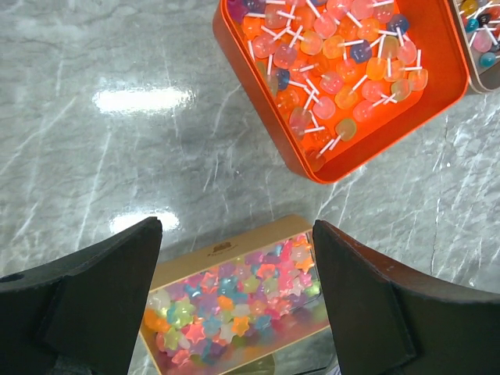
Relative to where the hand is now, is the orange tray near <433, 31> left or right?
The orange tray near <433, 31> is positioned to the gripper's right.

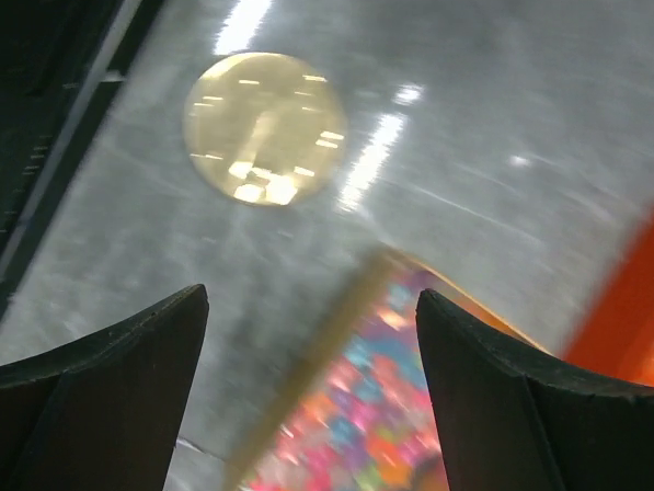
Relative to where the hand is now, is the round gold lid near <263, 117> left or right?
The round gold lid near <263, 117> is positioned to the gripper's left.

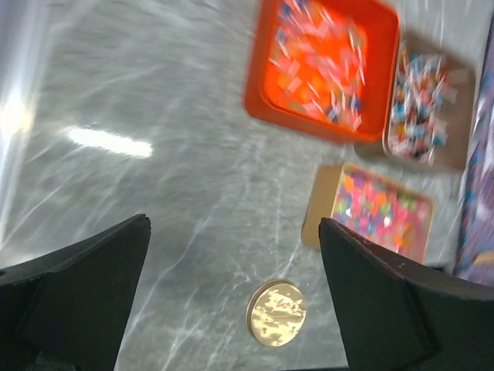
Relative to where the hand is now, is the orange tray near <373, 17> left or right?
The orange tray near <373, 17> is positioned to the gripper's right.

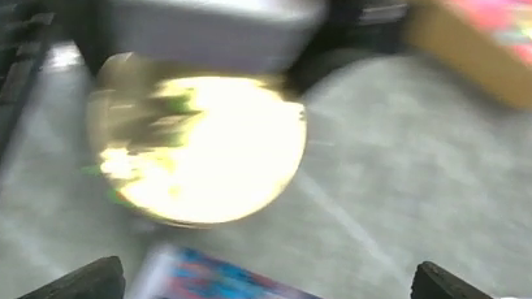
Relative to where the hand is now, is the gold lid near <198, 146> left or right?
The gold lid near <198, 146> is positioned to the gripper's left.

